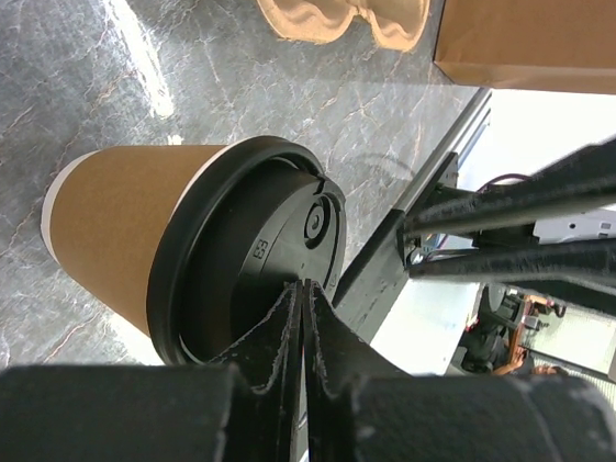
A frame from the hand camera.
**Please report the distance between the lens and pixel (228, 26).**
Roughly 23.2 centimeters from the viewpoint.

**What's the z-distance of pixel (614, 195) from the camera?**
The camera is 10.4 centimeters from pixel (614, 195).

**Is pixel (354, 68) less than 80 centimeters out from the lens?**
yes

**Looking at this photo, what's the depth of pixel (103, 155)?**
Pixel (103, 155) sits about 16.8 centimeters away.

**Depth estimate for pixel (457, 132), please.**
63.4 centimeters or so.

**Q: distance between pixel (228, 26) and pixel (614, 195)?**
Approximately 20.1 centimeters.

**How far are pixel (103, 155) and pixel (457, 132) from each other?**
Looks like 56.6 centimeters.

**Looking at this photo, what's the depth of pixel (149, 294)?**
It's 11.0 centimeters away.

